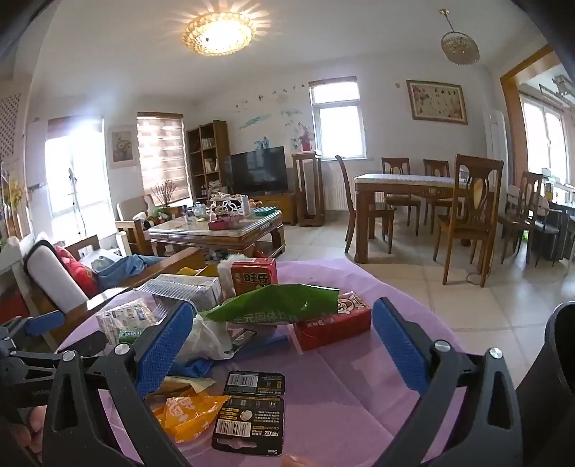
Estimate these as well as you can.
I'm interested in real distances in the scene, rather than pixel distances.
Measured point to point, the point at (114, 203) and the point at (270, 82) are 3.26 m apart.
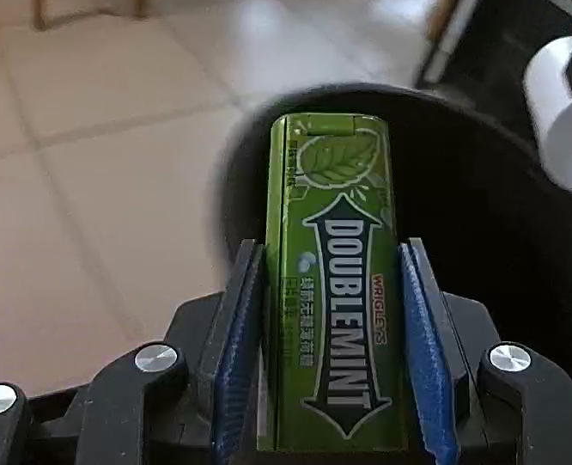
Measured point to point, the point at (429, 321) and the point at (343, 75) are 1.86 m apart.
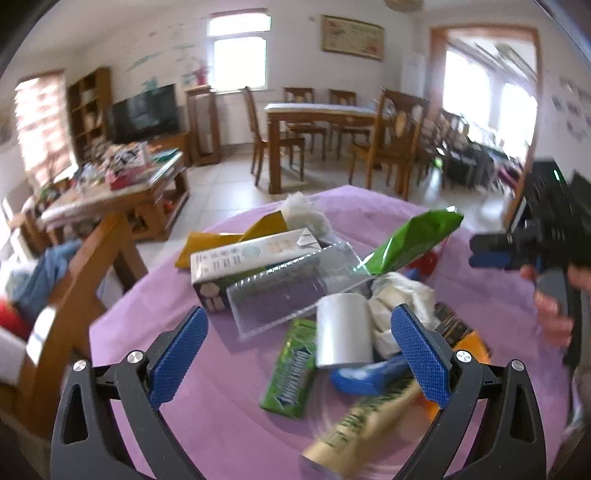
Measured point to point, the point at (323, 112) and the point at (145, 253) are 1.75 m apart.
